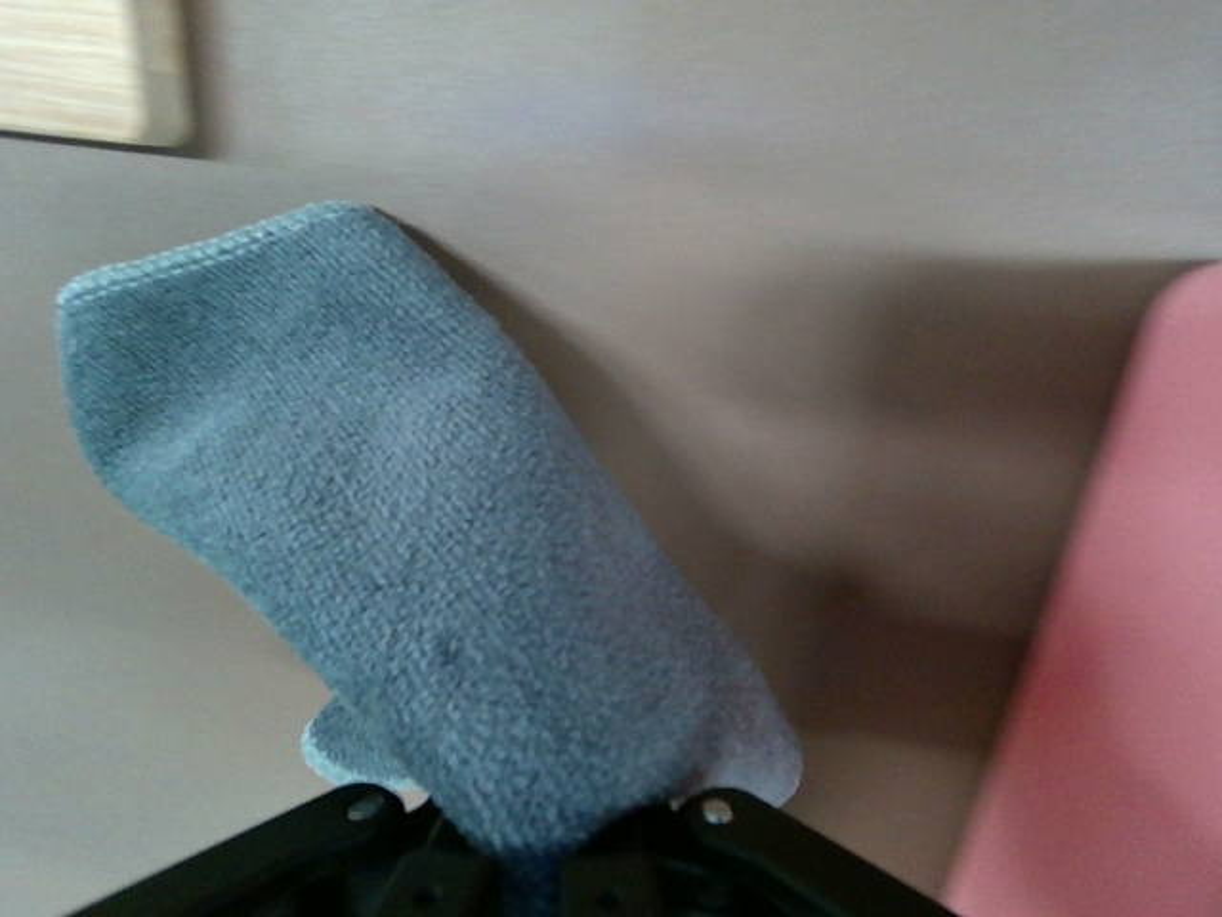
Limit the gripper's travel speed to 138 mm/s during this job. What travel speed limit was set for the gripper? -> 138 mm/s
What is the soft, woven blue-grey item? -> It is a piece of fabric that looks like a cleaning cloth.
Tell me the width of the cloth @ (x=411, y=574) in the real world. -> approximately 0.061 metres
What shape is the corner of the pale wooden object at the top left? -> Its visible corner is slightly rounded.
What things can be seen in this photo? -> A blue-grey cloth, black gripper jaws, a pink object, a pale wooden piece and a greyish-brown surface.
